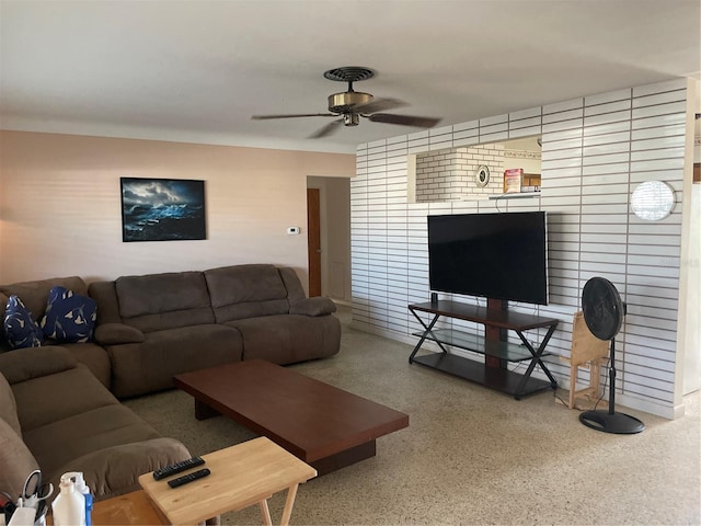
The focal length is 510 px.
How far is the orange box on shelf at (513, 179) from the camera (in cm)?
563.7
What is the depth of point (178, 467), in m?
1.654
